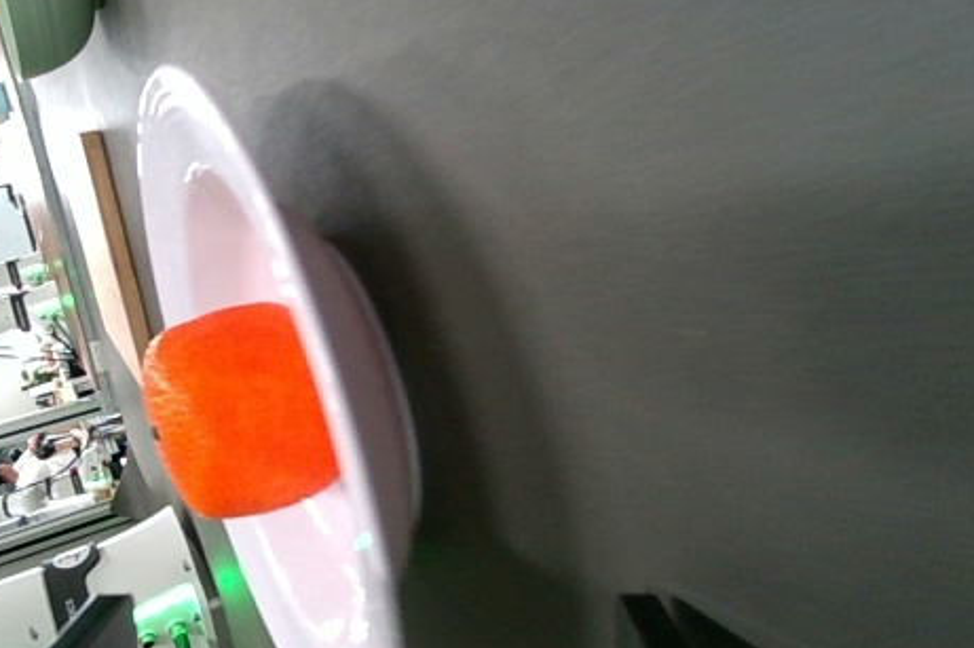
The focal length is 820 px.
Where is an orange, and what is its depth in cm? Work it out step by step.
Pixel: (231, 395)
Opposite edges: (204, 317), (266, 510)
Size in the image = √((266 - 204)² + (510 - 317)²) = 203 px
True size ≈ 6.1 cm
Distance from the camera = focal length × true size / size in the image = 820 × 6.1 / 203 = 24.6 cm
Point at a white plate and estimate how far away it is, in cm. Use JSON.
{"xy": [320, 562], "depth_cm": 28.5}
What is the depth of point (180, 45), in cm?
35.1
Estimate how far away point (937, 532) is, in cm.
9.5
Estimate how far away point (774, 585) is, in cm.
11.9
